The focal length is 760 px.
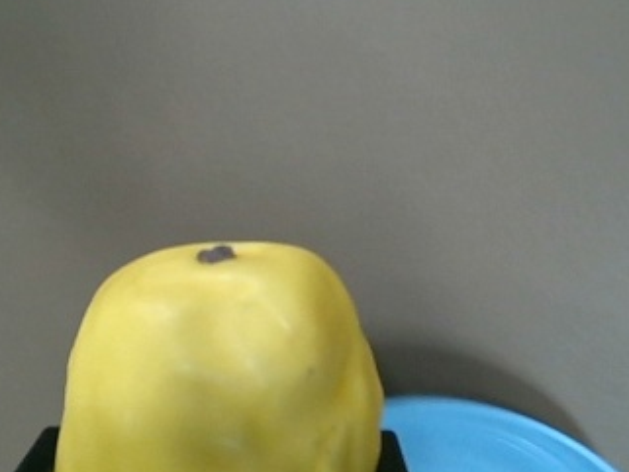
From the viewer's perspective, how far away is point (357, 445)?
0.455 ft

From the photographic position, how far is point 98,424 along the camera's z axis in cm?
12.9

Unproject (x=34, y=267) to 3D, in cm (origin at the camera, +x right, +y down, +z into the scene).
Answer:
(-11.5, 1.3, 30.6)

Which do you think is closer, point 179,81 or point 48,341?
point 179,81

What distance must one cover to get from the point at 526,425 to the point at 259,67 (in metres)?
0.17

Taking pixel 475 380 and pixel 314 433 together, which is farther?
pixel 475 380

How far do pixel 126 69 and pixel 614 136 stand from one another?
187 mm

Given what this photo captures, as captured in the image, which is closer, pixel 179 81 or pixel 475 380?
pixel 179 81

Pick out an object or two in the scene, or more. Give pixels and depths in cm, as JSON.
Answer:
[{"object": "potato", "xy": [208, 455], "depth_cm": 12.6}]

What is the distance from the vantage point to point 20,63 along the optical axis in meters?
0.29

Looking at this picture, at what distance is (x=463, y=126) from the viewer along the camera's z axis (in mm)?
289

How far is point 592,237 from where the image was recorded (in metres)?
0.30

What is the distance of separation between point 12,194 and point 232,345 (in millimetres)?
207

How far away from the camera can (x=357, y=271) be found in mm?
304

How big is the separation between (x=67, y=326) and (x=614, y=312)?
0.723 ft

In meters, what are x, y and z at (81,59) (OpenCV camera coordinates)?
(-0.090, -0.068, 0.285)

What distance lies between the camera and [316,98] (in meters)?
0.29

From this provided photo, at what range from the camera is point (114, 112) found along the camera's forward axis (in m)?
0.29
